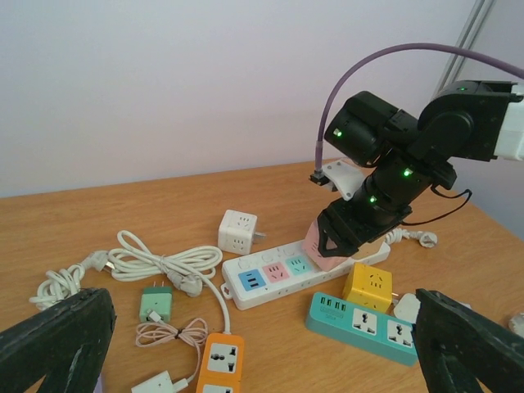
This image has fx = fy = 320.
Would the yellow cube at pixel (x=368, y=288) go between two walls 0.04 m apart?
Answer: no
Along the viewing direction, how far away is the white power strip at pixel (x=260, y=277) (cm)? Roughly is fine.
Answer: 50
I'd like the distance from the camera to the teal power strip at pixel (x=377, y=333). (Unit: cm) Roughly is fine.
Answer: 44
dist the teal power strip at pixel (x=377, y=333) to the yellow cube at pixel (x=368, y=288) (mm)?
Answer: 61
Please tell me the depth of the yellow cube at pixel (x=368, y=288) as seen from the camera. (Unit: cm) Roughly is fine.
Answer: 47
